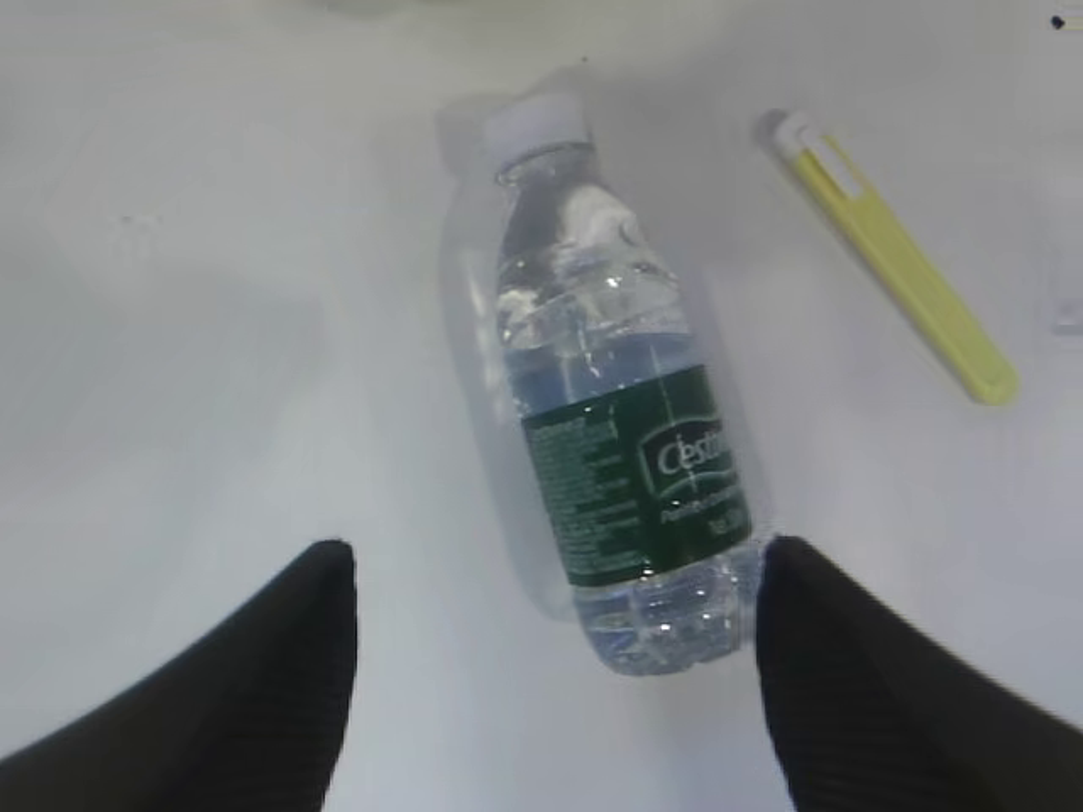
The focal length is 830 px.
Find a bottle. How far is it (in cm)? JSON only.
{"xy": [606, 373], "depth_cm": 23.6}
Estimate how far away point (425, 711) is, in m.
0.282
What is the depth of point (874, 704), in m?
0.083
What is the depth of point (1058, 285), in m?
0.301
